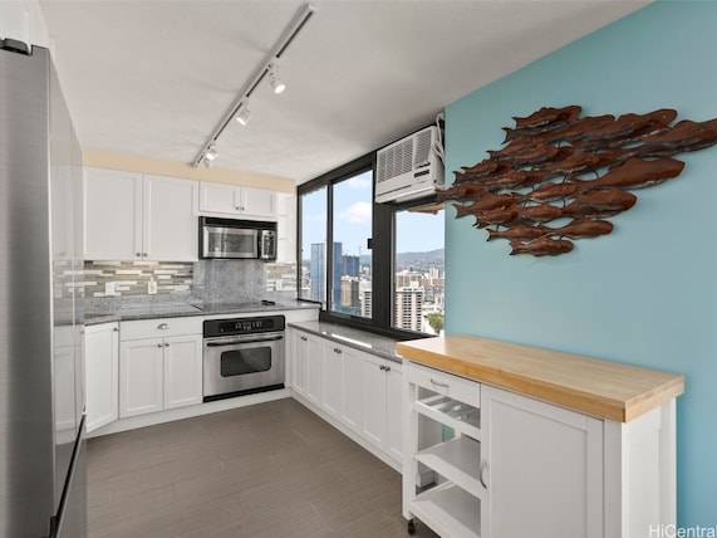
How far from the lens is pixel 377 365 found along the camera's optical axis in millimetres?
2804

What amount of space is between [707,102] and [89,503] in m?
3.69

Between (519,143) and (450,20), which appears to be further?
(519,143)

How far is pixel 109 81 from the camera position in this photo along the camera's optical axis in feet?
7.29

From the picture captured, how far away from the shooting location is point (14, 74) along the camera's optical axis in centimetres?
70

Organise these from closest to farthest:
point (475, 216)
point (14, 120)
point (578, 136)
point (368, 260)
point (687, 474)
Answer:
1. point (14, 120)
2. point (687, 474)
3. point (578, 136)
4. point (475, 216)
5. point (368, 260)

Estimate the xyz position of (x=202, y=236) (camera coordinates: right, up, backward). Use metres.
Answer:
(-1.61, 0.33, -3.94)

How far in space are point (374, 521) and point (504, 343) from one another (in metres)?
1.24

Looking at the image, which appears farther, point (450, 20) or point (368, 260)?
point (368, 260)

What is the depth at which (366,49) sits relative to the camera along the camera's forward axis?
194 cm

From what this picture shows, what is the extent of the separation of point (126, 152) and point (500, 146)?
10.8 ft

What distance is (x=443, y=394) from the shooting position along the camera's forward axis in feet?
6.34

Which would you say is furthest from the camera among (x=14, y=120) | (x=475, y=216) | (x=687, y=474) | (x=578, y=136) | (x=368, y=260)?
(x=368, y=260)

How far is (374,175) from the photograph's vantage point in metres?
3.44

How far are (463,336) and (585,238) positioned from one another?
2.96 feet

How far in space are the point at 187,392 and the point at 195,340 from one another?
1.58ft

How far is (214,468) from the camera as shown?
268 cm

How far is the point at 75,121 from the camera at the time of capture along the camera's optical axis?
9.20ft

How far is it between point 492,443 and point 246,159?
10.7 feet

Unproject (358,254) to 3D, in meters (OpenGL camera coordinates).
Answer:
(0.00, 0.14, -3.80)

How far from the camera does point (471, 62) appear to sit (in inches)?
81.3

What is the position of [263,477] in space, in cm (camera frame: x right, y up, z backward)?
(-64, -140, -258)

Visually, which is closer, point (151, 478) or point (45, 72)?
point (45, 72)
